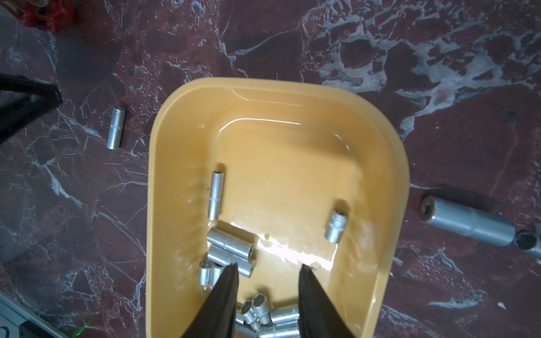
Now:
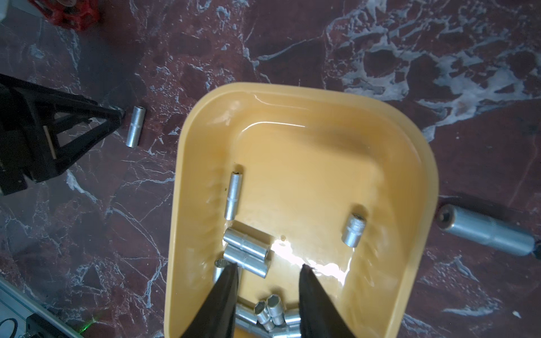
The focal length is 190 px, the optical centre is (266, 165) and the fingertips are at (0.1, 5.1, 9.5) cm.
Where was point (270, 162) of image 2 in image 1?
[251, 159]
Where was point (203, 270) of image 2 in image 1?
[188, 271]
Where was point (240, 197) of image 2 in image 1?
[223, 197]
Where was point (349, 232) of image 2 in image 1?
[331, 228]
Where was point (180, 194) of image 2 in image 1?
[154, 195]
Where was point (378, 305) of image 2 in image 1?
[359, 300]
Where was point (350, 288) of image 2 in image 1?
[334, 284]
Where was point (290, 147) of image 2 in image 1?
[270, 143]
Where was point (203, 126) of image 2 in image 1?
[176, 123]
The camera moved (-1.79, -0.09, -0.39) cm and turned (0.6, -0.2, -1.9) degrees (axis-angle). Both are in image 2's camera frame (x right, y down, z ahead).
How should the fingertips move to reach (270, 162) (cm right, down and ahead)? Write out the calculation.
Match in image 1: (251, 159)
Lens distortion: small
Corrected for the turn = (251, 159) rotated by (-0.6, 0.2, 1.9) degrees = (252, 161)
Disparity in x = 252 - 270 = -18 px
Pixels from centre = 252 - 266 = -14 px
Depth = (focal length × move right - pixels from centre × move ahead) / disparity = (190 × (-1.79) - (-14) × (-0.39)) / (-18) = (-340.1 - 5.46) / (-18) = -345.56 / (-18) = 19.2 cm
Right of the camera = (x - centre x) × depth / focal length = (270 - 266) × 19.2 / 190 = 0.4 cm
Down from the camera = (y - centre y) × depth / focal length = (162 - 165) × 19.2 / 190 = -0.3 cm
From the fingertips = (right, down, depth) - fingertips = (0.4, -0.3, 19.2) - (0.1, 5.1, 9.5) = (0.3, -5.4, 9.7) cm
Would the fingertips close on that exact spot? no
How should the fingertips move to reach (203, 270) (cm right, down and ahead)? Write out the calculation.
Match in image 1: (188, 271)
Lens distortion: small
Corrected for the turn = (188, 271) rotated by (-0.6, 0.2, 1.9) degrees = (185, 271)
Disparity in x = 185 - 203 = -18 px
Pixels from centre = 185 - 266 = -81 px
Depth = (focal length × move right - pixels from centre × move ahead) / disparity = (190 × (-1.79) - (-81) × (-0.39)) / (-18) = (-340.1 - 31.59) / (-18) = -371.69 / (-18) = 20.6 cm
Right of the camera ≈ -6.8 cm
Down from the camera ≈ 10.5 cm
From the fingertips = (right, down, depth) - fingertips = (-6.8, 10.5, 20.6) - (0.1, 5.1, 9.5) = (-6.9, 5.4, 11.1) cm
Would the fingertips close on that exact spot? no
